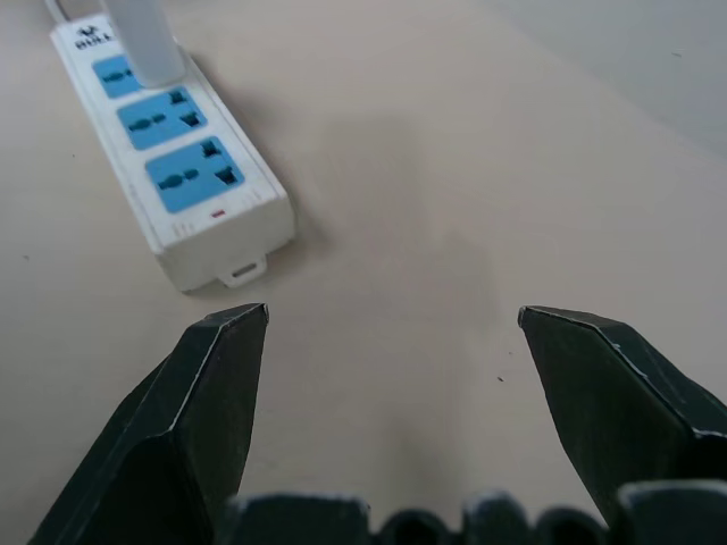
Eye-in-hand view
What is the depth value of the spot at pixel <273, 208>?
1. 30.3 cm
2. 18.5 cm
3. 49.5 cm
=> 2. 18.5 cm
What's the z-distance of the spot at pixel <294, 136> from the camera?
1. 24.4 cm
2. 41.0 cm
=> 1. 24.4 cm
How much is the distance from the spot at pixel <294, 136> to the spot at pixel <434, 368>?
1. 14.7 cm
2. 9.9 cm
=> 1. 14.7 cm
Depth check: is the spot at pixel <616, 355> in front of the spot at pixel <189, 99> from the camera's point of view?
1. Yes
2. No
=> 1. Yes
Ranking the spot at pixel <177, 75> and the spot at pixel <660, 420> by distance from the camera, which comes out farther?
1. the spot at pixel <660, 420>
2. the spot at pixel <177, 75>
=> 2. the spot at pixel <177, 75>
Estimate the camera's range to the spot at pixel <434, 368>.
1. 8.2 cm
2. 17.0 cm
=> 2. 17.0 cm
